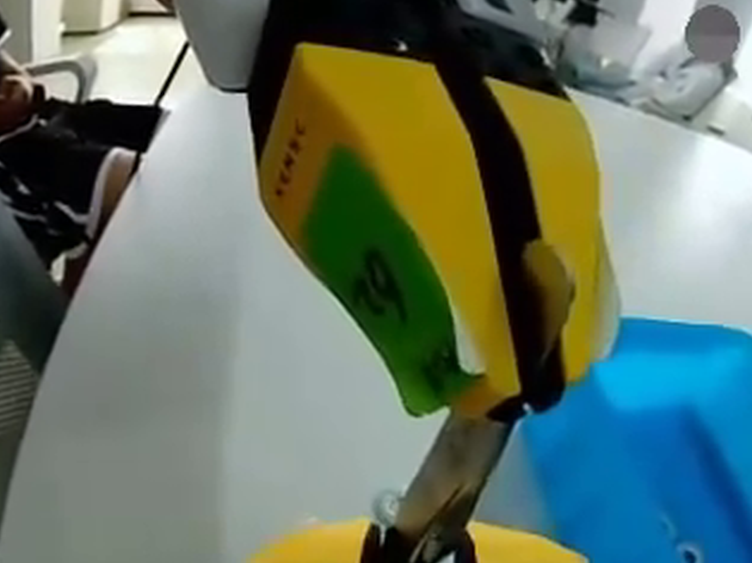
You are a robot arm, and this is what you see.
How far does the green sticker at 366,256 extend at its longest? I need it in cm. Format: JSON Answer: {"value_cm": 3.0}
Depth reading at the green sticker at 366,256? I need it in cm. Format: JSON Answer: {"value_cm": 5.9}
